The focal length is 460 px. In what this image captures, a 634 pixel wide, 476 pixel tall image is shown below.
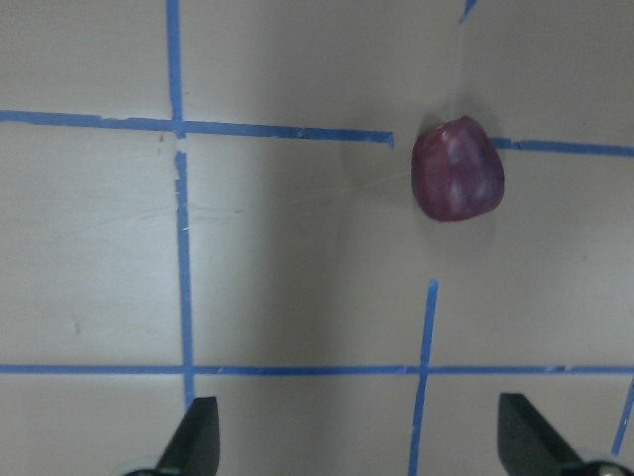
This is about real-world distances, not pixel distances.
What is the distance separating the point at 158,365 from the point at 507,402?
0.388 metres

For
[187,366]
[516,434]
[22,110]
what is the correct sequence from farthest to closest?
[187,366] → [22,110] → [516,434]

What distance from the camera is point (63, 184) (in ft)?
1.299

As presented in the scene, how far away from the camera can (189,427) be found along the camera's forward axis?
12.5 cm

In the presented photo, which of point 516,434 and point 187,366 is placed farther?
point 187,366

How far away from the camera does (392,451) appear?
506 millimetres

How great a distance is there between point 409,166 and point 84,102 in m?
0.282

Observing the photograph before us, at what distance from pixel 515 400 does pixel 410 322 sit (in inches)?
12.99

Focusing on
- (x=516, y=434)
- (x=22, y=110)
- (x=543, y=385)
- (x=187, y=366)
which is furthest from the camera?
(x=543, y=385)

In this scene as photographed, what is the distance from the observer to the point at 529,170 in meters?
0.429

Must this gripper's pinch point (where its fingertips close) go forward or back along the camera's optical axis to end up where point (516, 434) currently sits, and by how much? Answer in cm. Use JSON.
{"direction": "back", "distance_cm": 2.9}

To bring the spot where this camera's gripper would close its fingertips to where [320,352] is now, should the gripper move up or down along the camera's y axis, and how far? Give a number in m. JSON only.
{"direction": "down", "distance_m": 0.056}

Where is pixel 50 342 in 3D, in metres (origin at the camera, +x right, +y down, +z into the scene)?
(-0.256, 0.098, 0.436)

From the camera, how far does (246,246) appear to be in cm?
42.5

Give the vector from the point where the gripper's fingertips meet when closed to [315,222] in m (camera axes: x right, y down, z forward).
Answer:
(-0.016, -0.073, 0.264)

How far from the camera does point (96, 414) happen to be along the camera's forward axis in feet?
1.513

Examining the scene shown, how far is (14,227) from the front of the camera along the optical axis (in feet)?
1.321

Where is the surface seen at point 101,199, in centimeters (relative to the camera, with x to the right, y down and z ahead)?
(-19.1, -3.5, 40.2)

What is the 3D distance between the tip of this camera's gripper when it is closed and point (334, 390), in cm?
33.1

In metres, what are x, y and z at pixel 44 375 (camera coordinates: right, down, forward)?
(-0.267, 0.131, 0.444)

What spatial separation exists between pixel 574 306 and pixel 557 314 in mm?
19

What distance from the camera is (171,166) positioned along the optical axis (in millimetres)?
399

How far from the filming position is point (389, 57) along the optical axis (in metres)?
0.390

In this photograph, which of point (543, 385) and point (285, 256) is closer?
point (285, 256)

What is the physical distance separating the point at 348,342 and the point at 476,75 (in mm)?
276

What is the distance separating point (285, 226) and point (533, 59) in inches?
10.36

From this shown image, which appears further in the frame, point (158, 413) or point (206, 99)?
point (158, 413)
